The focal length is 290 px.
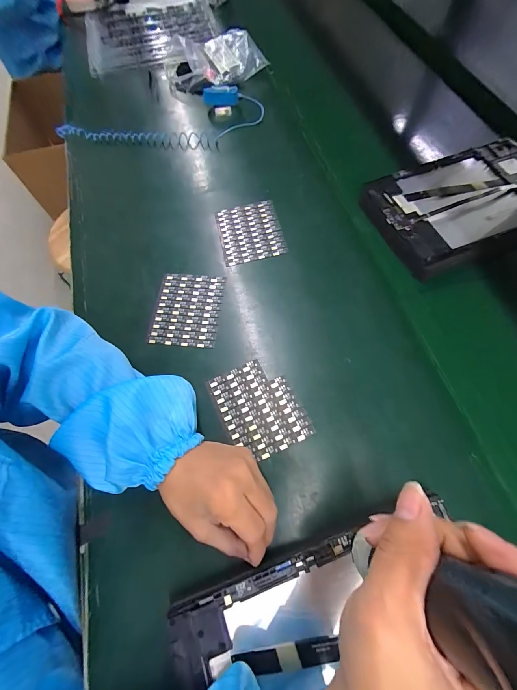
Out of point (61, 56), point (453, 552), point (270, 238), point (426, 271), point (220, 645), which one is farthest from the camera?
point (61, 56)

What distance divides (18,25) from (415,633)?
1280 mm

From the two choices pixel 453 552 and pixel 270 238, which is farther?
pixel 270 238

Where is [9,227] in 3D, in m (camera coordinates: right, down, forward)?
(-0.779, -0.367, 0.912)

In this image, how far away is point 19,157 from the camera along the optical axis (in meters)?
0.789

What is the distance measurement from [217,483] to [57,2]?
1.189 metres

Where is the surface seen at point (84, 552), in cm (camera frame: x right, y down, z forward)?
(-16.2, 19.2, 27.1)

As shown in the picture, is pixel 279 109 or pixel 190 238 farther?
pixel 279 109

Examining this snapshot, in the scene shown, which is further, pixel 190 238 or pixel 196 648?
pixel 190 238

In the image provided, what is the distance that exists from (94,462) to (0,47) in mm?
1209

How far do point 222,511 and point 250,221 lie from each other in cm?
35.0

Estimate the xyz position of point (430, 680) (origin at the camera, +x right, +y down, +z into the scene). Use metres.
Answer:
(0.065, 0.127, 0.111)

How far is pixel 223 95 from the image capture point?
0.476 m

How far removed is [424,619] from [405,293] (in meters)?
0.307

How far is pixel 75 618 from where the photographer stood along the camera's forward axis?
24.9 cm

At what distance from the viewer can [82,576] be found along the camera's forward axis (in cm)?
26.5

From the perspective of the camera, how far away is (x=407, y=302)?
344 mm

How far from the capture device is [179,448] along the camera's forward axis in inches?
10.03

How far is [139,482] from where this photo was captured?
0.248m

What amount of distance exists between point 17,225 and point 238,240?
0.916 metres

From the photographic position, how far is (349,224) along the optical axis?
1.258 ft

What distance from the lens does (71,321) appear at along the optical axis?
0.309 m

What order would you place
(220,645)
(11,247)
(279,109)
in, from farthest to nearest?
(11,247)
(279,109)
(220,645)
